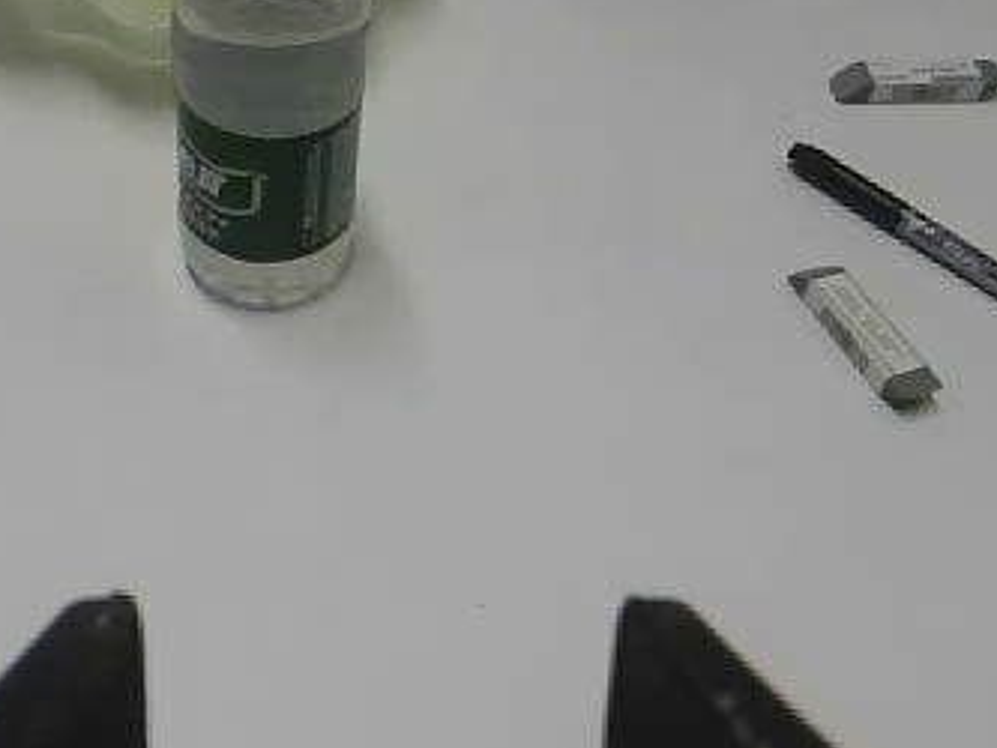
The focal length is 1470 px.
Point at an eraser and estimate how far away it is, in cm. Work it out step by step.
Pixel: (863, 333)
Edges: (811, 271), (923, 403)
Size in the image = √((923 − 811)² + (403 − 271)²) = 173 px
True size ≈ 5.8 cm
Distance from the camera = focal length × true size / size in the image = 1470 × 5.8 / 173 = 49.3 cm
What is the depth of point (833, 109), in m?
0.574
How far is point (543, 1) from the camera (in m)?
0.617
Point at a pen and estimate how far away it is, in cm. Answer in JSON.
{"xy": [815, 169], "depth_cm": 53.7}
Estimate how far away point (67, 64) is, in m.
0.573
